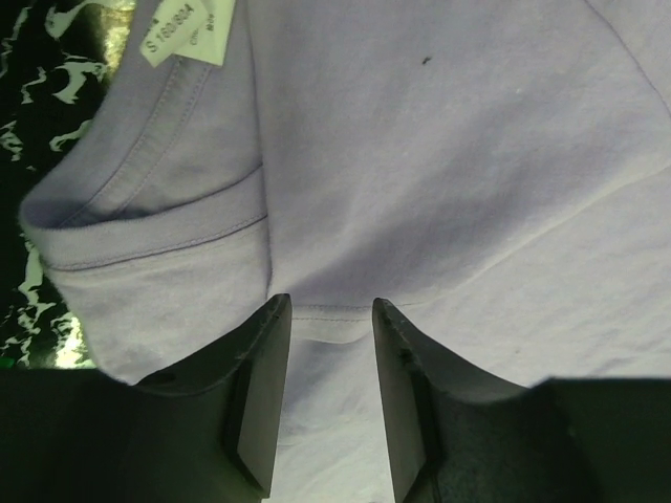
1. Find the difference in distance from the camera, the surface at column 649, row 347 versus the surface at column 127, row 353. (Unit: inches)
4.3
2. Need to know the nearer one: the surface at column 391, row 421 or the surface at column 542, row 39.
surface at column 391, row 421
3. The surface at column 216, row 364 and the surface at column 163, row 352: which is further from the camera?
surface at column 163, row 352
